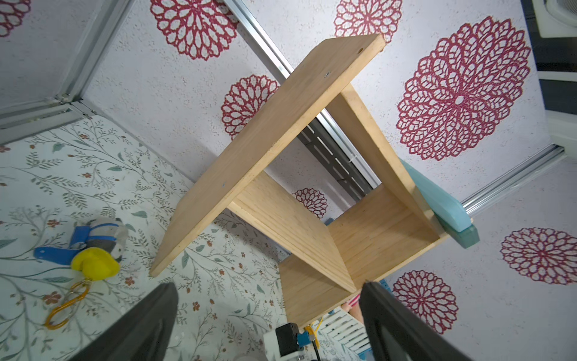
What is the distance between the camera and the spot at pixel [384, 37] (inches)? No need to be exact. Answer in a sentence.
The spot at pixel [384, 37] is at a depth of 21 in.

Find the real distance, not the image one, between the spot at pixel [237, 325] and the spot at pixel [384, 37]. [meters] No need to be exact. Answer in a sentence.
Going straight from the spot at pixel [237, 325] to the spot at pixel [384, 37] covers 0.75 m.

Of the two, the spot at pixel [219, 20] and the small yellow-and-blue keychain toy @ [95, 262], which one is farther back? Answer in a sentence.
Of the spot at pixel [219, 20] and the small yellow-and-blue keychain toy @ [95, 262], the camera is farther from the spot at pixel [219, 20].

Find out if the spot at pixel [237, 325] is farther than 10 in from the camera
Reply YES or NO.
YES

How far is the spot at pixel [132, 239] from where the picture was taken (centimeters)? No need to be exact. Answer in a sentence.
The spot at pixel [132, 239] appears at a camera distance of 38 cm.

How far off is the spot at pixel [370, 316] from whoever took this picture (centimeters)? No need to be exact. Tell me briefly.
The spot at pixel [370, 316] sits 9 cm from the camera.

